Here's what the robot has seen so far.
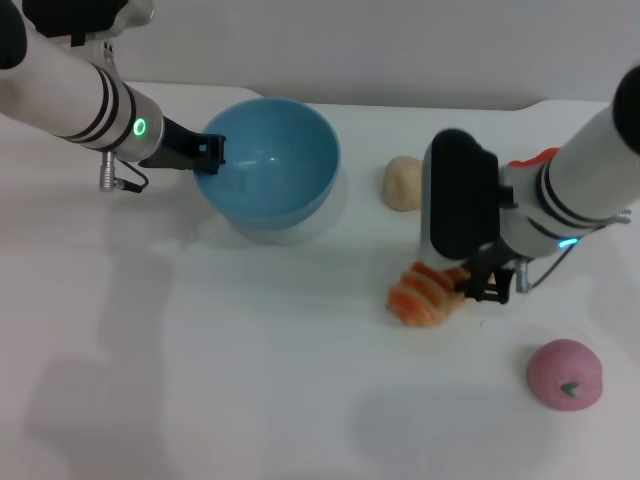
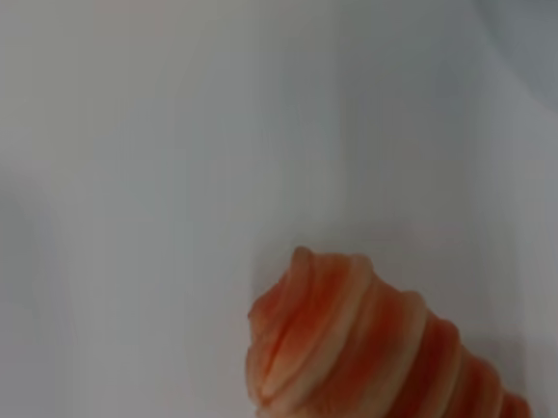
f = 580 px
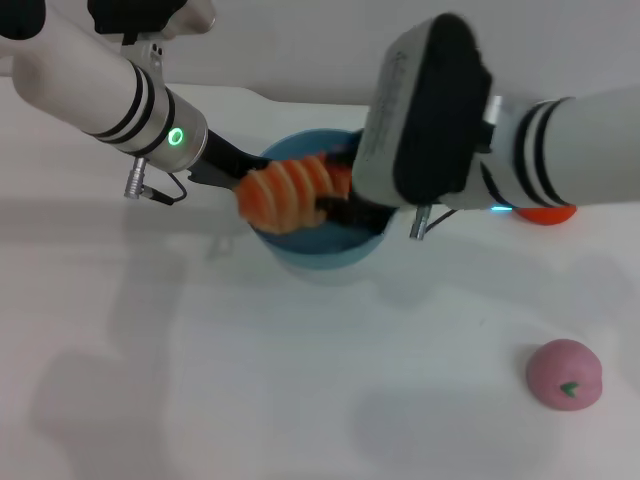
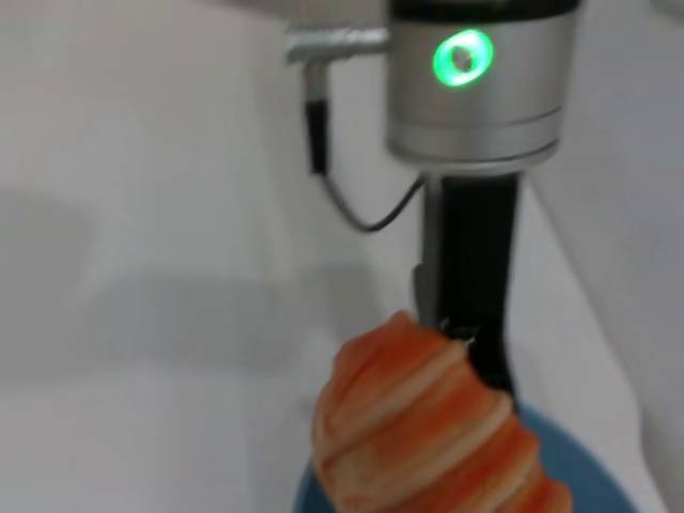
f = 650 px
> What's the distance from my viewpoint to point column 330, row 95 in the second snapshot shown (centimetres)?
It's about 21.7 cm away.
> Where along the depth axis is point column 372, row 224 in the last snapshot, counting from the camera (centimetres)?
Somewhere near 47.5 cm.
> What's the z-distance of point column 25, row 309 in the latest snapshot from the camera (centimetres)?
It's about 33.4 cm away.
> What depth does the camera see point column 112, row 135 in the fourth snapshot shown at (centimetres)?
About 42.7 cm from the camera.
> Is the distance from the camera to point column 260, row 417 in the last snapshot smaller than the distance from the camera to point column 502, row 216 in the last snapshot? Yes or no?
No
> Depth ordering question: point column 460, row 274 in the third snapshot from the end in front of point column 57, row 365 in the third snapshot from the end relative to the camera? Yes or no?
No
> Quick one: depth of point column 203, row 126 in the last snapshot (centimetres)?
Approximately 46.7 cm.
